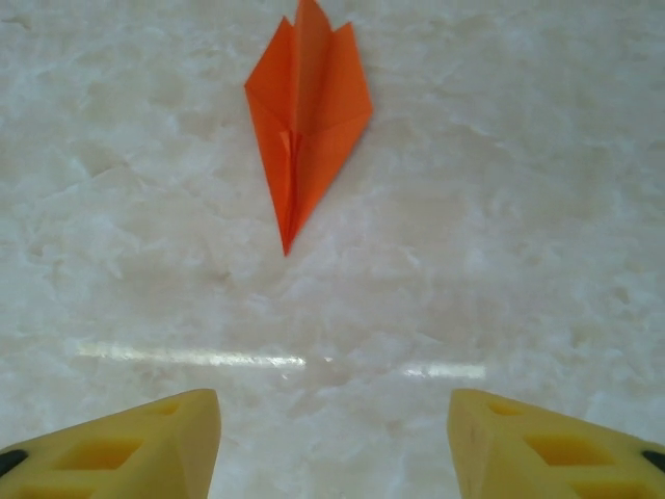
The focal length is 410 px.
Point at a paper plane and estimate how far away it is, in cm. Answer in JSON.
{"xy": [308, 114], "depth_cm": 31.6}
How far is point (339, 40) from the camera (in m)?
0.342
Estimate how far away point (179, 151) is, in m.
0.328
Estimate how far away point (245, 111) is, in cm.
33.4
